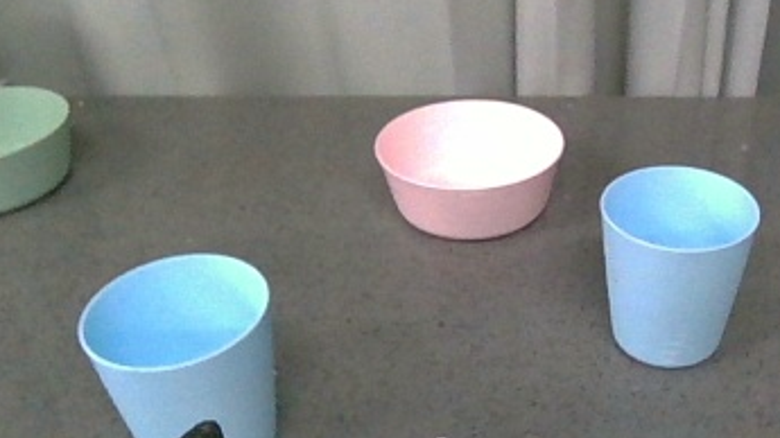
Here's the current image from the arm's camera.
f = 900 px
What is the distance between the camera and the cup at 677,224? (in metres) 0.479
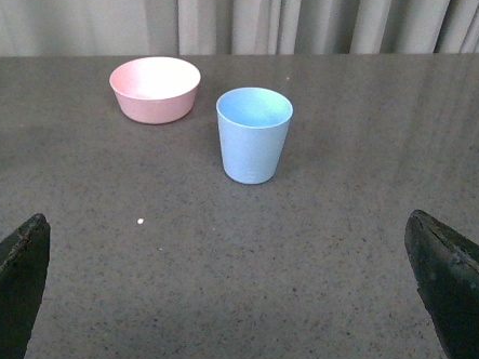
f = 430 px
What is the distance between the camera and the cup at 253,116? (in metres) 0.477
